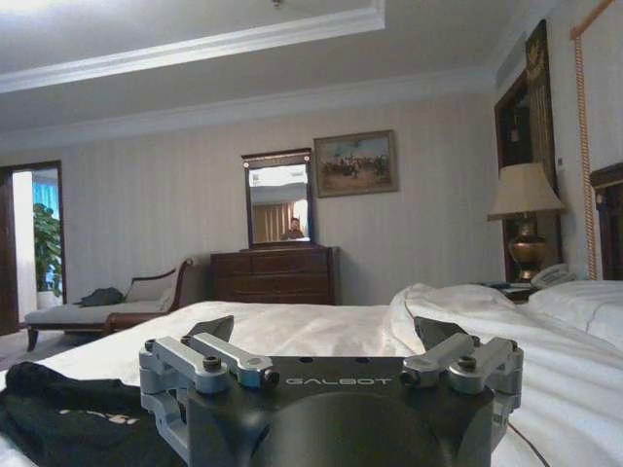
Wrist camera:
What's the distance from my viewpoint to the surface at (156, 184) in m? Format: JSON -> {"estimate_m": 4.24}
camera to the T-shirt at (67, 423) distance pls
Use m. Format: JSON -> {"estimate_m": 0.62}
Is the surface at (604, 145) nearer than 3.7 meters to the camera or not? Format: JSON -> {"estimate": true}
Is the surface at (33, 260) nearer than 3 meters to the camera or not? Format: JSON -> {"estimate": false}
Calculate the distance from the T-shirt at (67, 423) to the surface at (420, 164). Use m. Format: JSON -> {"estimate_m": 3.53}
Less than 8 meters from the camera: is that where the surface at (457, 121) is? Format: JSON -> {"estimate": true}
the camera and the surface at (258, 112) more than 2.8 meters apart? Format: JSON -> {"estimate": true}
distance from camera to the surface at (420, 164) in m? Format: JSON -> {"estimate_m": 3.67}
